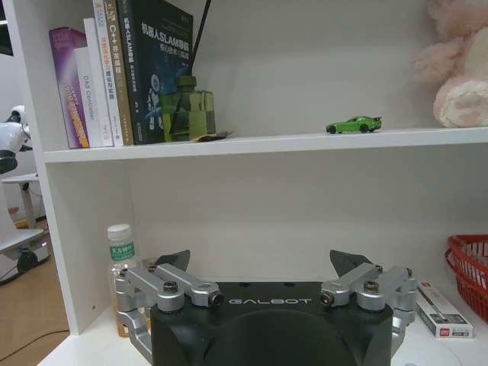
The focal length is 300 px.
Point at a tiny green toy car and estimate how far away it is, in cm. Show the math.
Pixel: (354, 124)
Opposite edges: (326, 125), (381, 124)
Apparent size = sqrt((381 - 326)^2 + (125 - 124)^2) = 55 px
True size ≈ 8.0 cm
Depth = focal length * true size / apparent size = 300 * 8.0 / 55 = 43.6 cm
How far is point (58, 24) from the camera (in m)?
0.529
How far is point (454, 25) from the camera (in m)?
0.491
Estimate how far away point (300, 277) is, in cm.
70.9
